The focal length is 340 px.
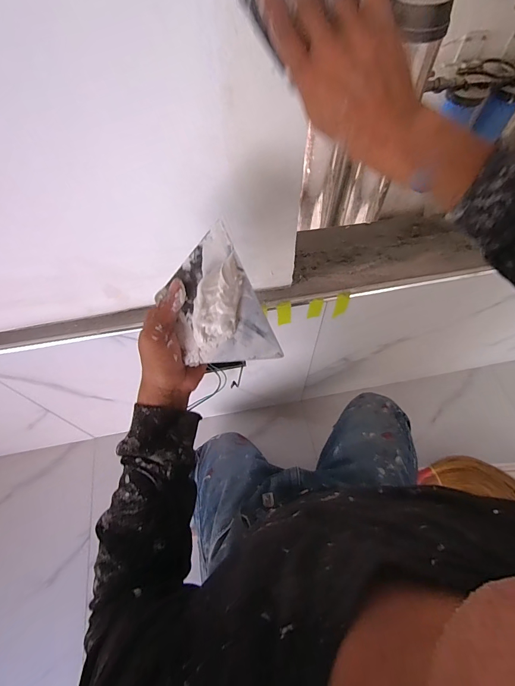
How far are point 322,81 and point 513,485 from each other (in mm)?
1048

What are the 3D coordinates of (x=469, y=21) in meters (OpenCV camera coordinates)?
(1.079, -1.639, 1.717)

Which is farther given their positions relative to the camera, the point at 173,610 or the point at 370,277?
the point at 370,277

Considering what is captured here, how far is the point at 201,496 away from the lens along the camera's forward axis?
71.6cm

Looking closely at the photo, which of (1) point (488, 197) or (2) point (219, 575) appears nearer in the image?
(1) point (488, 197)

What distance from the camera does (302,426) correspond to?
99.2 cm

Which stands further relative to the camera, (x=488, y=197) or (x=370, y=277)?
(x=370, y=277)

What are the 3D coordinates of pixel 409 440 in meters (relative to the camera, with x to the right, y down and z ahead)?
(0.329, 0.212, 0.731)

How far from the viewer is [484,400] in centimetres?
106.4

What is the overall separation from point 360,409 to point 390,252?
35.5 centimetres

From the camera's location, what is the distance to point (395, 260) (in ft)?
2.06

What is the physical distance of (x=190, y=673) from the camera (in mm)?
198

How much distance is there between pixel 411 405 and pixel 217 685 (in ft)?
3.19

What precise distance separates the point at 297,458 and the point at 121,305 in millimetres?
657

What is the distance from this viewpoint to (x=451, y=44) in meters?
1.73

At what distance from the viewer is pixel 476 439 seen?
106.9cm

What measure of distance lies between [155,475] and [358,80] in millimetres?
388

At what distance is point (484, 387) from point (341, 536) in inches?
40.96

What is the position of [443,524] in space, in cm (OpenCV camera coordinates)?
(13.5, 13.2, 24.4)

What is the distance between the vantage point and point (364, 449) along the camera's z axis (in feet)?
2.21

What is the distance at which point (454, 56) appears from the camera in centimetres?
175.2

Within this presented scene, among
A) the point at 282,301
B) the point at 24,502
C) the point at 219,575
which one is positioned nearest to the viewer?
the point at 219,575

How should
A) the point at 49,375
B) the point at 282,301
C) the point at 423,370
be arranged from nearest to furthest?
the point at 282,301 → the point at 49,375 → the point at 423,370
